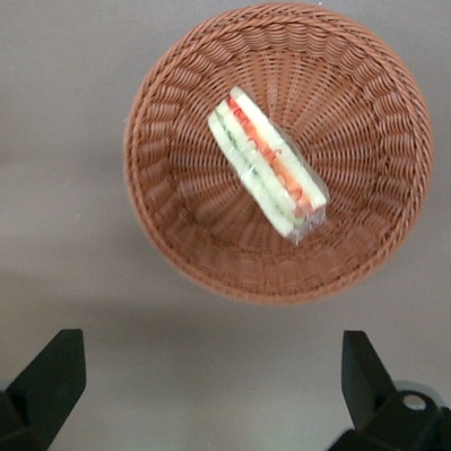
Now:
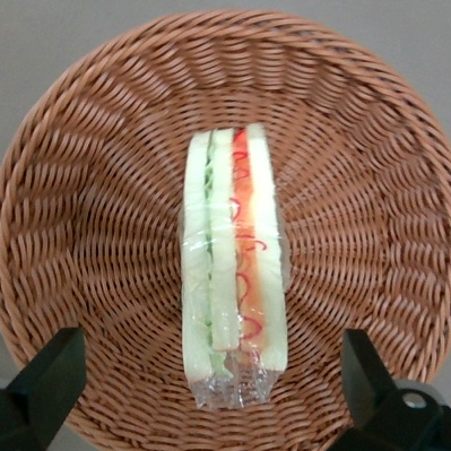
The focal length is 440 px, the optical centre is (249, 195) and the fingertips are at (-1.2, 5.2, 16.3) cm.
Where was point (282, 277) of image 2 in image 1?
[299, 161]
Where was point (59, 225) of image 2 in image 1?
[165, 179]
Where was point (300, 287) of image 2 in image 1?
[327, 171]
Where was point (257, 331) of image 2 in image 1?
[300, 194]
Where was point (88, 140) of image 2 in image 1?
[164, 125]
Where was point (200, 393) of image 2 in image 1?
[294, 238]
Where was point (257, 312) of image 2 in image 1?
[295, 185]
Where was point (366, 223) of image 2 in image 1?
[357, 111]
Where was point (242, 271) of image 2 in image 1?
[277, 171]
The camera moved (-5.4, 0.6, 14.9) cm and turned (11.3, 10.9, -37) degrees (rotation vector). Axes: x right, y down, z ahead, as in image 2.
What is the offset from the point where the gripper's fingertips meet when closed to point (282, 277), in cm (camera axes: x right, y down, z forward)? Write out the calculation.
Same point in image 1: (299, 161)
Lens distortion: small
With the camera's turn undone = (299, 161) rotated by (-11.3, -10.9, 37) degrees = (204, 253)
Shift in x = 204 − 282 = -78 px
Pixels from centre = 204 − 249 = -45 px
Depth = (focal length × move right − pixels from centre × move ahead) ÷ shift = (440 × (-5.4) − (-45) × 14.9) ÷ (-78) = (-2376 − (-670.5)) ÷ (-78) = -1705.5 ÷ (-78) = 21.9 cm
Right of the camera = (x − centre x) × depth ÷ focal length = (282 − 249) × 21.9 ÷ 440 = 1.6 cm
Down from the camera = (y − centre y) × depth ÷ focal length = (277 − 195) × 21.9 ÷ 440 = 4.1 cm
Offset = (right, down, depth) − fingertips = (1.6, 4.1, 21.9) − (-1.2, 5.2, 16.3) = (2.8, -1.1, 5.6) cm
If I closed now, would that point be between the fingertips? no
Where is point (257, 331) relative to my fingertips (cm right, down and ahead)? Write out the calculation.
Same point in image 1: (300, 194)
Lens distortion: small
With the camera's turn undone = (300, 194) rotated by (-11.3, -10.9, 37) degrees = (184, 281)
Shift in x = 184 − 257 = -73 px
Pixels from centre = 184 − 249 = -65 px
Depth = (focal length × move right − pixels from centre × move ahead) ÷ shift = (440 × (-5.4) − (-65) × 14.9) ÷ (-73) = (-2376 − (-968.5)) ÷ (-73) = -1407.5 ÷ (-73) = 19.3 cm
Right of the camera = (x − centre x) × depth ÷ focal length = (257 − 249) × 19.3 ÷ 440 = 0.4 cm
Down from the camera = (y − centre y) × depth ÷ focal length = (331 − 195) × 19.3 ÷ 440 = 6.0 cm
Offset = (right, down, depth) − fingertips = (0.4, 6.0, 19.3) − (-1.2, 5.2, 16.3) = (1.6, 0.8, 3.0) cm
If I closed now, would that point be between the fingertips? no
